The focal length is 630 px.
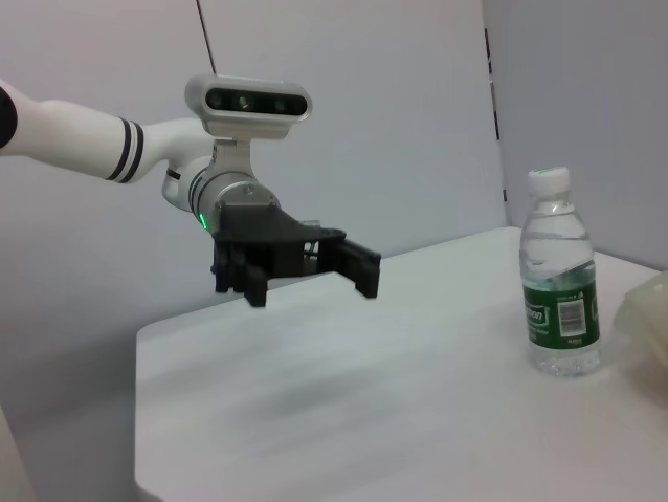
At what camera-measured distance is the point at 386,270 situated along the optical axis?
91.9 centimetres

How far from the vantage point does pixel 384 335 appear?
0.702 meters

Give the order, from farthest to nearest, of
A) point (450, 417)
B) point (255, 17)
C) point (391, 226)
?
point (391, 226), point (255, 17), point (450, 417)

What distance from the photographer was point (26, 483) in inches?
36.48

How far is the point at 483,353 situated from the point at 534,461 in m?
0.176

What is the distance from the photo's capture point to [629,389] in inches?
20.25

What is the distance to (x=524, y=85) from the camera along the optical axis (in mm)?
890

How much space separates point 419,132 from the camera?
0.957 meters

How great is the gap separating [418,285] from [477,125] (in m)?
0.299

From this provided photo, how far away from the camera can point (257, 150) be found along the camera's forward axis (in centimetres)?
90.0

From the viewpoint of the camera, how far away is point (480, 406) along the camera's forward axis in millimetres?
530

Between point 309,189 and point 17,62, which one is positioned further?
point 309,189

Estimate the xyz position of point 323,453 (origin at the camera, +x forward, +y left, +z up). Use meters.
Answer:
(0.508, 0.009, -0.161)

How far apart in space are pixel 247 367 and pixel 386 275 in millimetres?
284

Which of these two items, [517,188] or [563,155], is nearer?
[563,155]

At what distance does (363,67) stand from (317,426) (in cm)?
55.4

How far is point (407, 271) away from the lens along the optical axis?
0.897 meters

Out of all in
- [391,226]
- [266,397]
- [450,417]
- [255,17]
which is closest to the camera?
[450,417]

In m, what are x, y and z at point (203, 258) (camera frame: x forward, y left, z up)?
(0.911, 0.187, -0.011)

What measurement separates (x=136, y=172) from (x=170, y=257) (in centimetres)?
35.6

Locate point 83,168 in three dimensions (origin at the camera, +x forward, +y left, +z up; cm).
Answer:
(53.0, 20.7, 6.8)

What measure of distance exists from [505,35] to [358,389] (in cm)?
57.4
